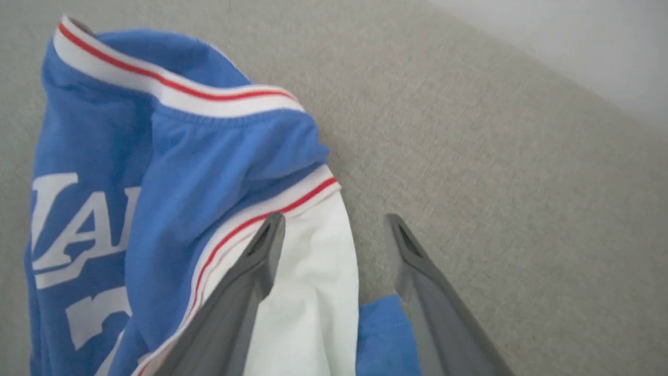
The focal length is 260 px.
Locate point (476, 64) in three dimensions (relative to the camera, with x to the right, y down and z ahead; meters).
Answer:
(0.126, -0.110, 0.229)

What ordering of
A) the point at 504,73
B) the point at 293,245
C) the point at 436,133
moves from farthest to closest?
the point at 504,73 > the point at 436,133 > the point at 293,245

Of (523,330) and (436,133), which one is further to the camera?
(436,133)

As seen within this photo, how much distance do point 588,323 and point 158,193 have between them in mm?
262

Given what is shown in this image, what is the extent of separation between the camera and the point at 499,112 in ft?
0.679

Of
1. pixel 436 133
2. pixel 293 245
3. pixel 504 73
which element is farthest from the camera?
pixel 504 73

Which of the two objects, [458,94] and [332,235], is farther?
[458,94]

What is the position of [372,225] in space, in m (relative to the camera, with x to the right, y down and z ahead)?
(0.024, 0.024, 0.167)

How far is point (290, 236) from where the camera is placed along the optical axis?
14.9 centimetres

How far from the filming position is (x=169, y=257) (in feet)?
0.438

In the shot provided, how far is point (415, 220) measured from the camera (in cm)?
16.9

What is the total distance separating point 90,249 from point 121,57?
105mm

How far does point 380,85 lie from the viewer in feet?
0.686

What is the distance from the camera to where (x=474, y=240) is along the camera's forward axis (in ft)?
0.544

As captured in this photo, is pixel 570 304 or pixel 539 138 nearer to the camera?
pixel 570 304

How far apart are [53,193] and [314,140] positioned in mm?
136

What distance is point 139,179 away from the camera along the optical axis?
15.1cm

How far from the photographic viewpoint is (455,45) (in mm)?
238

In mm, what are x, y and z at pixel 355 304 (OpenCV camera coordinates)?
(11, 62, 139)

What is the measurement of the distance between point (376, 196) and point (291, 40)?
15.6 centimetres

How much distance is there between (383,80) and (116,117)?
0.183m

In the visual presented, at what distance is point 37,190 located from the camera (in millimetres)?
121

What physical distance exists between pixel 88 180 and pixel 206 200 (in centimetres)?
6.5
